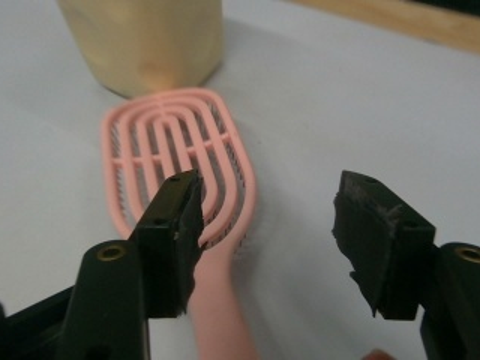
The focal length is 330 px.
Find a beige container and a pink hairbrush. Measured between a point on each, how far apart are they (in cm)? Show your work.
Beige container: at (149, 41), depth ≈ 18.4 cm
Pink hairbrush: at (170, 131), depth ≈ 18.7 cm
Offset in the image plane ≈ 5.2 cm
Depth offset = 18.7 − 18.4 = 0.3 cm
Total distance = √(offset in the image plane² + depth offset²) = √(5.2² + 0.3²) = 5.2 cm
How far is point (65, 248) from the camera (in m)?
0.179
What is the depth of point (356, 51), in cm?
27.2
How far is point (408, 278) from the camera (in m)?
0.073
